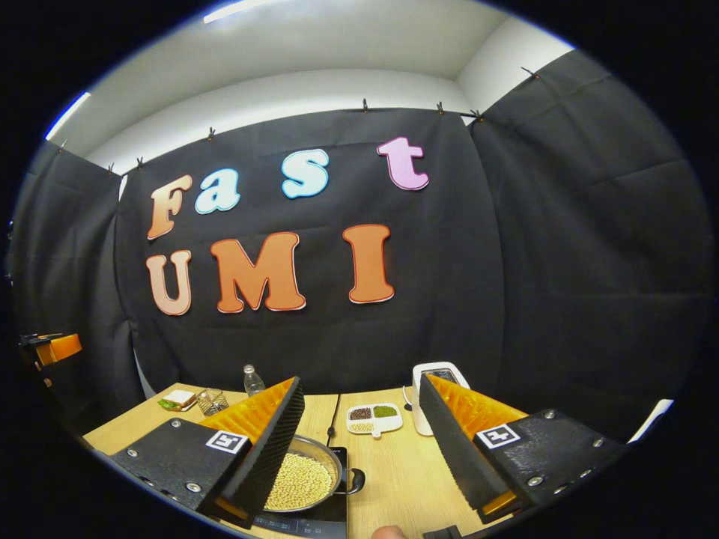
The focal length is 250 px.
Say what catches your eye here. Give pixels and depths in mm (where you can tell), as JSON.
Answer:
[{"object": "black cable", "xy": [331, 433]}, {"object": "clear plastic bottle", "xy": [252, 380]}, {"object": "black induction cooktop", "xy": [306, 522]}, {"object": "dark handle", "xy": [355, 480]}, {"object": "small white divided dish", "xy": [374, 418], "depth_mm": 583}, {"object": "white boxy appliance", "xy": [419, 417]}]

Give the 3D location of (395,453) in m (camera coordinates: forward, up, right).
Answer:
(0.424, -0.519, 0.094)

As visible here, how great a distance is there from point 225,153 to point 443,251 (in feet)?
3.507

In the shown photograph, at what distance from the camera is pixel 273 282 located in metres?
0.856

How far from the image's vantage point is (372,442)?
48.6 cm

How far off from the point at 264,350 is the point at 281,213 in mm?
613

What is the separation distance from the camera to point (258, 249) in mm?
853

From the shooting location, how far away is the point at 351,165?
88.1cm

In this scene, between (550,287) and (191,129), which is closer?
(550,287)

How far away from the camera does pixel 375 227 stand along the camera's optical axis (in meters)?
0.891

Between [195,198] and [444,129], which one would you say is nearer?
[195,198]

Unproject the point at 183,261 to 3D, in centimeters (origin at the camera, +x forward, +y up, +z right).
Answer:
(82.4, 4.3, -74.6)

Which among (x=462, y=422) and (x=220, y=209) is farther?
(x=220, y=209)

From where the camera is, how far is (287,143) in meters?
0.868

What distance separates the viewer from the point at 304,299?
87.1cm

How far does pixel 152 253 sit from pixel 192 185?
0.414 m

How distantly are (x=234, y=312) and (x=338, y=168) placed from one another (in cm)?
77.1

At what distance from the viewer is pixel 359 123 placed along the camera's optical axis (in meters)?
0.893
